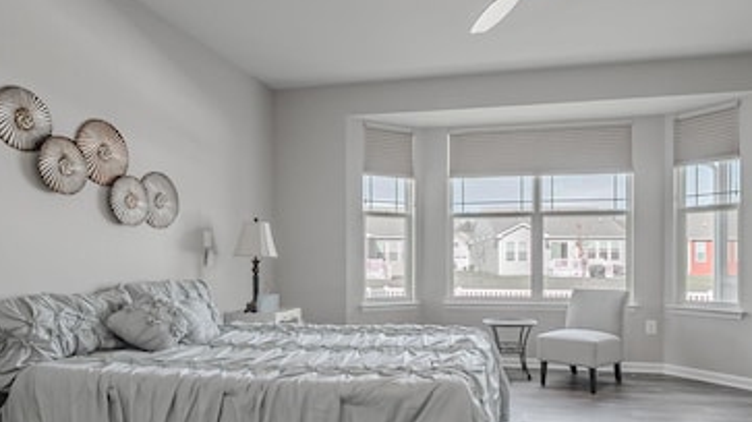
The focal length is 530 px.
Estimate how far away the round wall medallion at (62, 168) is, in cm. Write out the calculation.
Edges: (62, 136), (62, 194)
Physical size ≈ 33.5 cm
Size in pixels = 194 - 136 = 58 px
Distance from the camera = focal length · physical size / size in pixels = 530 · 33.5 / 58 = 306.1 cm
